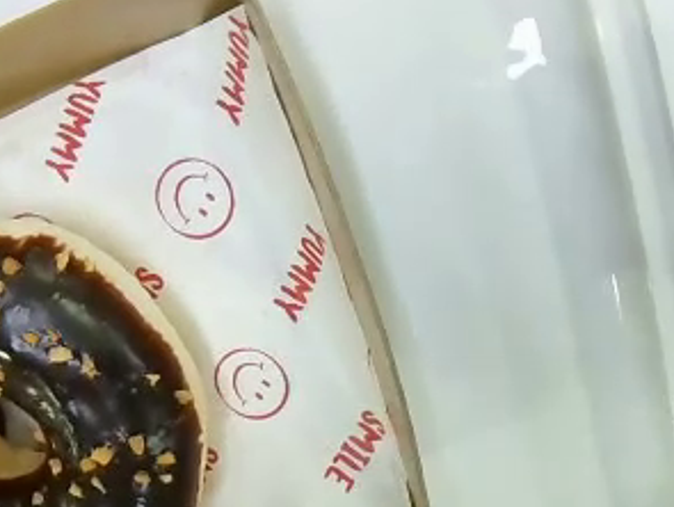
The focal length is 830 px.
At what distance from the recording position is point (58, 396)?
17.2cm

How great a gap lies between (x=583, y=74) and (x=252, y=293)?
8.3 cm

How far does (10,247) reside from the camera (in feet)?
0.55

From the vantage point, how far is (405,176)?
0.17m

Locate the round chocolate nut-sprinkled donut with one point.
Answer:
[110, 382]

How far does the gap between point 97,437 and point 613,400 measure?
0.387ft

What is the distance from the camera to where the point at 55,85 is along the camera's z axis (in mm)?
168

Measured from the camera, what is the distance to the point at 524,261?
17.3cm

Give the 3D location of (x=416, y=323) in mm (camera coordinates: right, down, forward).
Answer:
(17, 15, 177)

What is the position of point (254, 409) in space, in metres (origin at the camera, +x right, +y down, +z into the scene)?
(-0.019, 0.035, 0.182)

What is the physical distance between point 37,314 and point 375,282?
0.07 meters

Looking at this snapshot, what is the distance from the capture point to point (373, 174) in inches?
6.60

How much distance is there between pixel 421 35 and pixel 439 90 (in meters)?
0.01

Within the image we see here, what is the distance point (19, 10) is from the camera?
16.1 cm

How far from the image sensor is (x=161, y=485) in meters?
0.18
